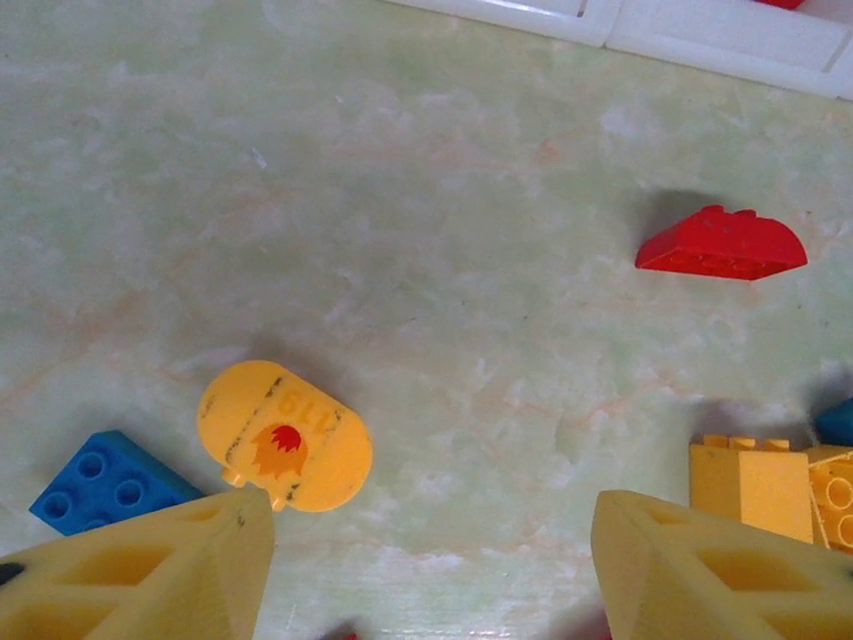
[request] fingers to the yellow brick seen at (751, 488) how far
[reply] 17.4 cm, roughly.
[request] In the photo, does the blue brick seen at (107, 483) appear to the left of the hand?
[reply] yes
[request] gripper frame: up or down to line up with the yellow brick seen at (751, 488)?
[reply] Move down.
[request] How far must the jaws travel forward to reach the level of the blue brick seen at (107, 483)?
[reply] Roughly 6.0 cm ahead of the tips.
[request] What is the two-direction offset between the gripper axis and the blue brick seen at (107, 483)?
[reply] Shift 11.5 cm to the left and 6.7 cm down.
